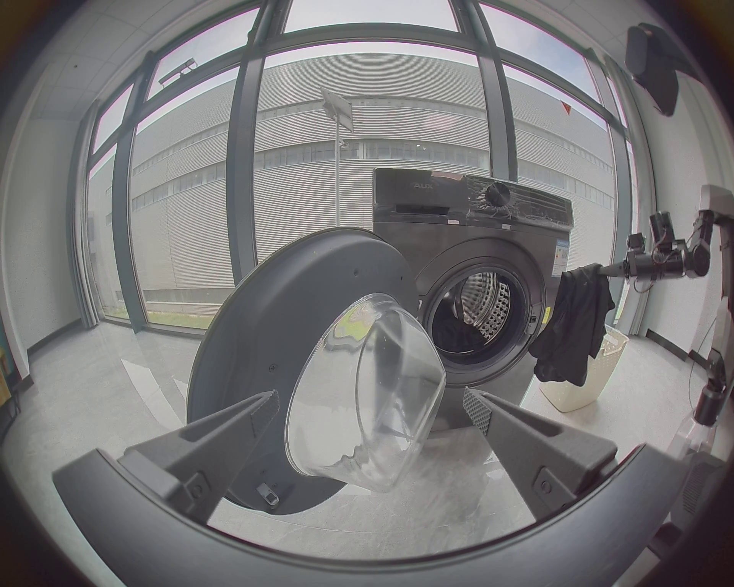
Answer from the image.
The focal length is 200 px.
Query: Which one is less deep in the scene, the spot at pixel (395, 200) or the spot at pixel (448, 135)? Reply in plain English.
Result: The spot at pixel (395, 200) is closer to the camera.
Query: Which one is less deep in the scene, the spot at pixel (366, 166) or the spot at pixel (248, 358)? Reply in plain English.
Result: The spot at pixel (248, 358) is closer to the camera.
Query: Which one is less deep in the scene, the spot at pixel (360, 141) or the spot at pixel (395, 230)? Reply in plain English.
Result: The spot at pixel (395, 230) is closer to the camera.
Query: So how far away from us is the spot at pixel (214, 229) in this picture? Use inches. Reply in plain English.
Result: Close to 40.7 in.
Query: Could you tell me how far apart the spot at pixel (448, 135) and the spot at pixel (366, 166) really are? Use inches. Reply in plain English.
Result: approx 20.1 in
